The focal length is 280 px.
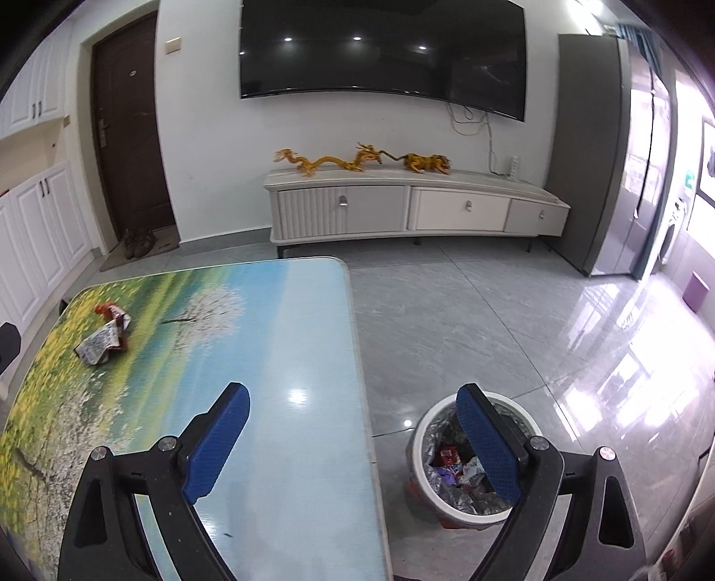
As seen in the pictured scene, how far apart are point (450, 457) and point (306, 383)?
0.376 meters

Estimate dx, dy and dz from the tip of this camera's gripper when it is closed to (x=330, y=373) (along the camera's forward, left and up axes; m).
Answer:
(0.128, 0.022, -0.022)

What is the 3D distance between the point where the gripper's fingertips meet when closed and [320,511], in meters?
0.115

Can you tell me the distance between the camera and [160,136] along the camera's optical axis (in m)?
0.939

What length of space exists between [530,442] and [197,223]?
166.0cm

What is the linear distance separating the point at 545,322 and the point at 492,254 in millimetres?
585

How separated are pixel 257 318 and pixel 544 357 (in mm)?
1021

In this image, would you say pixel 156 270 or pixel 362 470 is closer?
pixel 362 470

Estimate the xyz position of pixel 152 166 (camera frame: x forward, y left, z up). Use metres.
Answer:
(1.436, 1.512, 1.099)

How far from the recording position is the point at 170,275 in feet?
1.274

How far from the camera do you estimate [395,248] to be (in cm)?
141.7

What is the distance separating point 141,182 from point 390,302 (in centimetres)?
207.7

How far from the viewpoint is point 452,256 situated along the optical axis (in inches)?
54.55

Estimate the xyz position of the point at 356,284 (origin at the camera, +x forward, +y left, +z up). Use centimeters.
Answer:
(116.6, -1.6, 11.9)

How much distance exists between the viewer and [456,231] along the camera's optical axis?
132.9 cm

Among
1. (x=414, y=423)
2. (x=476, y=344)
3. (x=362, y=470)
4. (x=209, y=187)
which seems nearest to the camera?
(x=362, y=470)

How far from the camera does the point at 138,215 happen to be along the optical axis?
1.643 meters

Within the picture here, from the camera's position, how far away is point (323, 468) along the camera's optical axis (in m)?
0.187

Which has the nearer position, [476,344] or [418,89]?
[476,344]

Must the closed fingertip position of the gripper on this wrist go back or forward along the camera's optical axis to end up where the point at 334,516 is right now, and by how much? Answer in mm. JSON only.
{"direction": "forward", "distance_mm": 28}

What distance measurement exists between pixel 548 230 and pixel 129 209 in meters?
3.134

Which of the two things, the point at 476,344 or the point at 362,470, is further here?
the point at 476,344

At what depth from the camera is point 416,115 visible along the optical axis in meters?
1.144

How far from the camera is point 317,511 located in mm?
160

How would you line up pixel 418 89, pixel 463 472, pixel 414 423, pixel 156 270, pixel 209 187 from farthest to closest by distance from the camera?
1. pixel 156 270
2. pixel 209 187
3. pixel 418 89
4. pixel 414 423
5. pixel 463 472

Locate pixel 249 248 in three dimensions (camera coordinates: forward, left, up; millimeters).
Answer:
(1425, 577, 351)

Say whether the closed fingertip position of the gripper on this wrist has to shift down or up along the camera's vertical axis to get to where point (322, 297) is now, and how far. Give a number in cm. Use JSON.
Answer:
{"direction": "up", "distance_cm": 5.5}
